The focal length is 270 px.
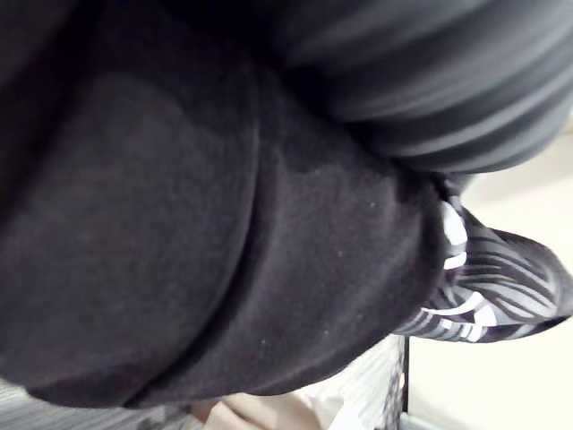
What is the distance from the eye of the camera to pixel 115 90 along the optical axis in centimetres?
7.2

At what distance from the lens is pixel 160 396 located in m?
0.095

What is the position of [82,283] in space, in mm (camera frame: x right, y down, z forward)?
(-59, 17, 76)

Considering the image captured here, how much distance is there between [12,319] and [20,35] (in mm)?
71

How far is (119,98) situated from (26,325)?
6.6 centimetres

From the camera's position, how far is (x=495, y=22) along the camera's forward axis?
84 mm

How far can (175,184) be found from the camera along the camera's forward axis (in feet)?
0.266

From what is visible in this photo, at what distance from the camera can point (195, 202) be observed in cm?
8.5

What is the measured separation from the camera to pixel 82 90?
2.77 inches

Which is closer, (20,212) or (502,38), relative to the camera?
(20,212)

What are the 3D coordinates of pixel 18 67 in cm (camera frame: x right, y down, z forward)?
(-6.7, -3.8, 6.4)

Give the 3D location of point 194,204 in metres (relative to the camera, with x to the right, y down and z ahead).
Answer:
(-0.031, -0.006, 0.085)

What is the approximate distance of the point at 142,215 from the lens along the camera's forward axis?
7.9 centimetres

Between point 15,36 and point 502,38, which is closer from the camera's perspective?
point 15,36

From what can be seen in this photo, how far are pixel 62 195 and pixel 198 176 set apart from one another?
34 mm

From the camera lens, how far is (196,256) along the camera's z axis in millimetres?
88

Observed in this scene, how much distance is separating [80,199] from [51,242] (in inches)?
0.51

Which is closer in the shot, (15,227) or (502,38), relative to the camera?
(15,227)

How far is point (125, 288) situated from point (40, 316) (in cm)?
2.1

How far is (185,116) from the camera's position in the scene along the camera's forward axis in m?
0.080
